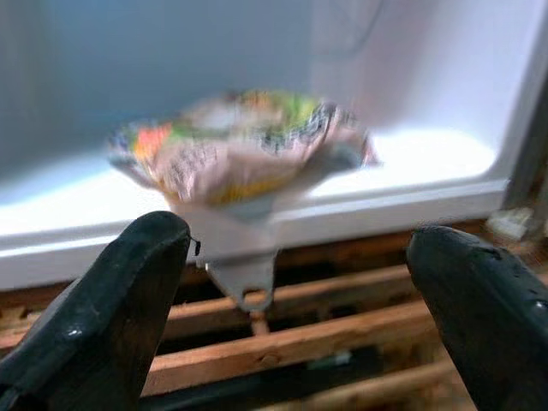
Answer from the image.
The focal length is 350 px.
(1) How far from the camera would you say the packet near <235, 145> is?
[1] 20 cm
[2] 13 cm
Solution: [1]
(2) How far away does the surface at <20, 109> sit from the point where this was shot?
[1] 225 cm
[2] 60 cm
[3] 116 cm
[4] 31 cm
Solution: [4]
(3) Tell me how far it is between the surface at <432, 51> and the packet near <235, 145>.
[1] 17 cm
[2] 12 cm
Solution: [1]
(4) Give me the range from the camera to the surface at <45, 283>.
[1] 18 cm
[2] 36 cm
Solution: [1]
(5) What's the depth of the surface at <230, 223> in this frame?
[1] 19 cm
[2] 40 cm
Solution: [1]
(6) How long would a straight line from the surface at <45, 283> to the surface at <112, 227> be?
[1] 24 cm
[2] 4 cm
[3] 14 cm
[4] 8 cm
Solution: [2]
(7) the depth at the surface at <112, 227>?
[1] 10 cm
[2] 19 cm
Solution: [2]
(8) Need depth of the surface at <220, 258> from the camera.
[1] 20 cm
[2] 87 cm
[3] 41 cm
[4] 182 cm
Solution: [1]
